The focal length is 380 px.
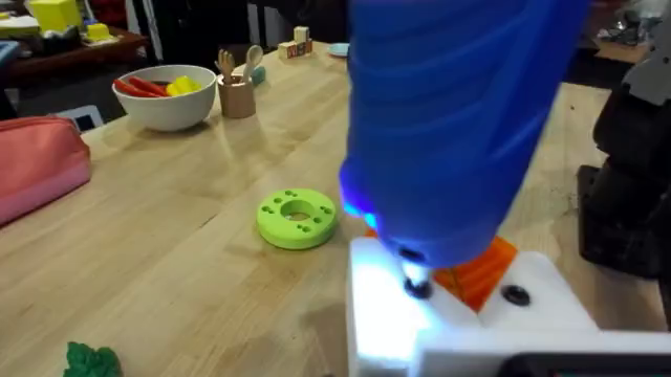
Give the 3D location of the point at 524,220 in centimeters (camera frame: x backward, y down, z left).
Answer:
(-45.0, 3.3, -22.6)

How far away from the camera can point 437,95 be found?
0.089 meters

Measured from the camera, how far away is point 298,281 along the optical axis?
367mm

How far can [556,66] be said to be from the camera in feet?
0.295

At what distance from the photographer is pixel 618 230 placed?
16.50 inches

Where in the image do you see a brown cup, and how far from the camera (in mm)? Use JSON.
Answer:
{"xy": [238, 96], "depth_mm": 637}

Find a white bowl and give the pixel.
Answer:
[166, 96]

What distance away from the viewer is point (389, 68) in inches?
3.59

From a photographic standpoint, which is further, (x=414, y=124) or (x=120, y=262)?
(x=120, y=262)

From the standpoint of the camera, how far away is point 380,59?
0.302 feet

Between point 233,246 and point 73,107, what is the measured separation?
306.1 cm

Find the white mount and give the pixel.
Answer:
[440, 313]

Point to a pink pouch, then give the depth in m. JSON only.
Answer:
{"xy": [38, 162], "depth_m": 0.442}

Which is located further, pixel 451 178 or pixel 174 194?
pixel 174 194

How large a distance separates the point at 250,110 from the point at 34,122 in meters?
0.302

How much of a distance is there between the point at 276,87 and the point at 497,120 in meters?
0.735

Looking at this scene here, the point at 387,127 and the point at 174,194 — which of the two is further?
the point at 174,194

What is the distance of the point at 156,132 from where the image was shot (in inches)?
24.01

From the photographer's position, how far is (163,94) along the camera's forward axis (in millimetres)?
607

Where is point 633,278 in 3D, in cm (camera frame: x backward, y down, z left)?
(-38.1, 8.6, -30.0)

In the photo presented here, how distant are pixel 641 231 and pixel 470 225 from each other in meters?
0.429
